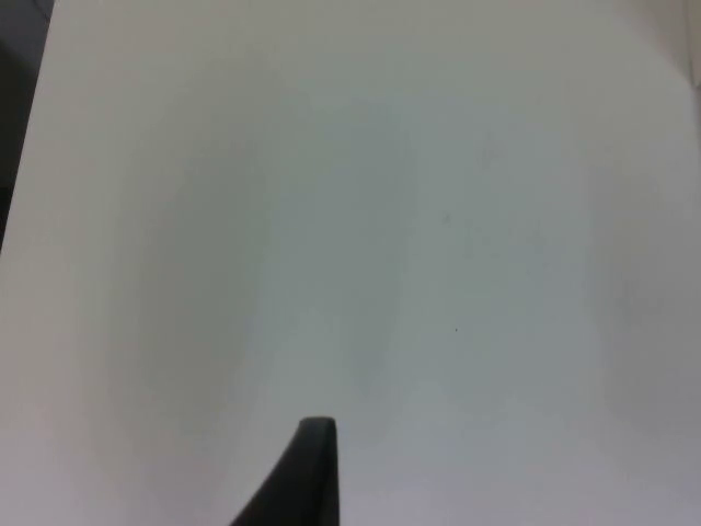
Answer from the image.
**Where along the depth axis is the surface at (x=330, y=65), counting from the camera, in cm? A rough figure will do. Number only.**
49

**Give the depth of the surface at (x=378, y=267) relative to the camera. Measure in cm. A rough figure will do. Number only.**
44

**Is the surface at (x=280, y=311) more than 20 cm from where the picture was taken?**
yes

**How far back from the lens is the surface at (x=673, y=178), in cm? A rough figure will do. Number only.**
44

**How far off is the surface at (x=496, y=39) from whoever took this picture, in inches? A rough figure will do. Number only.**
19

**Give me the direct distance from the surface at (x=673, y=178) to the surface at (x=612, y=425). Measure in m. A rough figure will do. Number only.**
0.17

